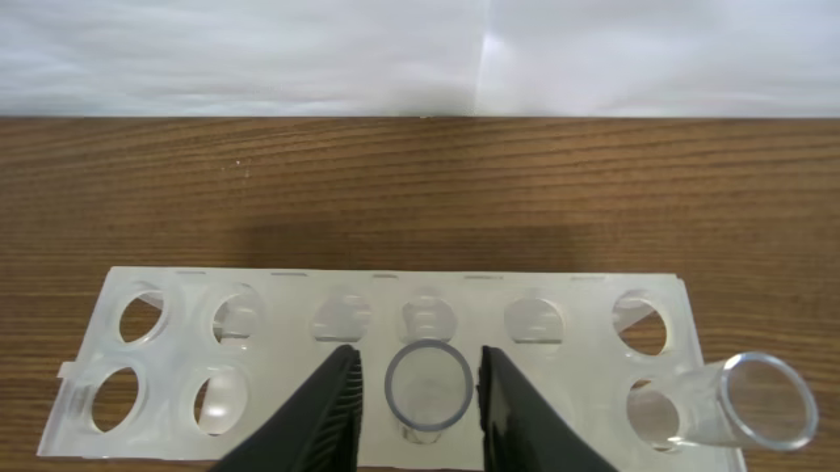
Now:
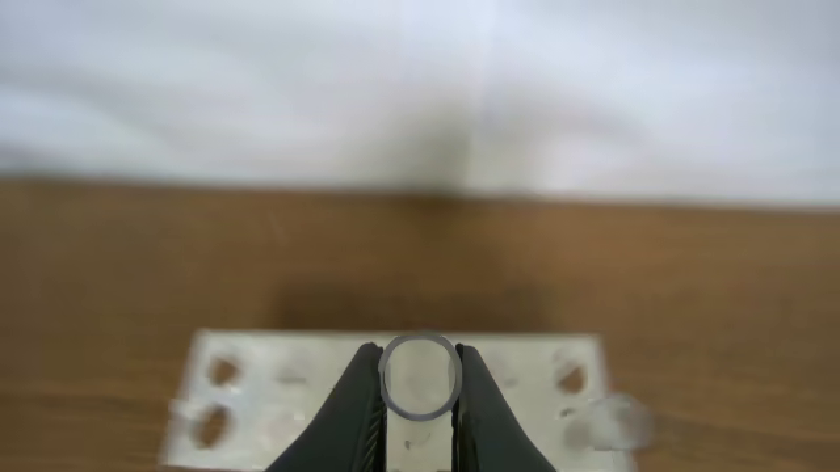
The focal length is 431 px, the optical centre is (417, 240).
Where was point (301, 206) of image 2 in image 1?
[274, 137]
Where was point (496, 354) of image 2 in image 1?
[531, 298]
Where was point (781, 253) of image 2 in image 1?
out of view
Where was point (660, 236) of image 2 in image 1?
[715, 161]
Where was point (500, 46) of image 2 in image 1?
out of view
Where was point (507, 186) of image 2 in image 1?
[526, 104]
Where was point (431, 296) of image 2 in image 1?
[436, 239]
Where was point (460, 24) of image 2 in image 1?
out of view
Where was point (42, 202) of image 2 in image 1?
out of view
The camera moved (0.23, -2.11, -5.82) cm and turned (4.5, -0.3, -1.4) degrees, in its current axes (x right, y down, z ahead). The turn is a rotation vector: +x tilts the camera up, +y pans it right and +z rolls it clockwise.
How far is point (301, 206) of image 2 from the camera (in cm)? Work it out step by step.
Match in image 1: (274, 137)
Lens distortion: small
Without the rotation = (274, 137) rotated by (-4.5, 0.3, 1.4) degrees = (281, 169)
Disparity in y = 169 - 206 = -37 px
Pixels from centre = 169 - 240 = -71 px
Depth = (focal length * move down - pixels from centre * move ahead) / disparity = (431 * (-2.11) - (-71) * (-5.82)) / (-37) = (-909.41 - 413.22) / (-37) = -1322.63 / (-37) = 35.7 cm
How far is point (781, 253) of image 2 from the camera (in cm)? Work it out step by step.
Match in image 1: out of view, so can't triangulate
Depth ~ 31.6 cm
